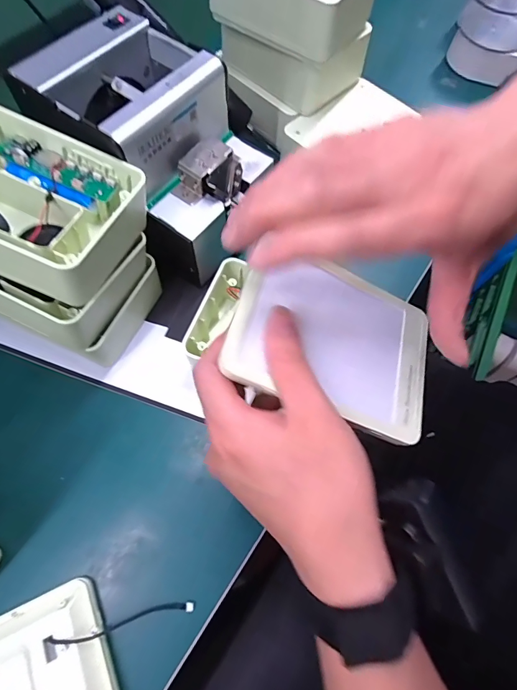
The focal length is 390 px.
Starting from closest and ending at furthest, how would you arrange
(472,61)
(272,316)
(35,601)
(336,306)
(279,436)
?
(279,436), (272,316), (336,306), (35,601), (472,61)

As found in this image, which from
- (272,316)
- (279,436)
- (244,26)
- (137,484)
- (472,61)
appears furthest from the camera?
(472,61)

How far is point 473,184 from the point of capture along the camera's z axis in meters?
0.173

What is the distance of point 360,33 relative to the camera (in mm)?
405

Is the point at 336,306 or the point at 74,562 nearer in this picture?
the point at 336,306

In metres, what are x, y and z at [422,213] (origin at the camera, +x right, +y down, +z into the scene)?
(0.075, -0.060, 0.174)

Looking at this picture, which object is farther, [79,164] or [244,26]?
[244,26]

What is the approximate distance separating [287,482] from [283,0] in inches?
16.15

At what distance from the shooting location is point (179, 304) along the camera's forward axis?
0.389 metres

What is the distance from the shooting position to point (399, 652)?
6.59 inches

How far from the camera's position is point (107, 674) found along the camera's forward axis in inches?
10.58

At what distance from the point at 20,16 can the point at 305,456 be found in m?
0.906

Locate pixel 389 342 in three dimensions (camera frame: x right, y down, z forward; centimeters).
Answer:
(8.7, -0.2, 25.4)

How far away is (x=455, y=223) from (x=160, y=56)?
1.078ft

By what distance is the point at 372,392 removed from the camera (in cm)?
23.9

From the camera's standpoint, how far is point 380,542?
0.185 meters

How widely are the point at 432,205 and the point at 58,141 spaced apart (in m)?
0.277

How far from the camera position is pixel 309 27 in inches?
13.86

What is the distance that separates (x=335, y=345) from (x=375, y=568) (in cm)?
11.9

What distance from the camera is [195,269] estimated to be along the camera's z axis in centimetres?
36.6

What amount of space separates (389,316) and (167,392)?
210mm

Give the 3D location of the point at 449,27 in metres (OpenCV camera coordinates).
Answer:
(0.303, -0.501, 0.602)

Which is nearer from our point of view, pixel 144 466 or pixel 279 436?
pixel 279 436
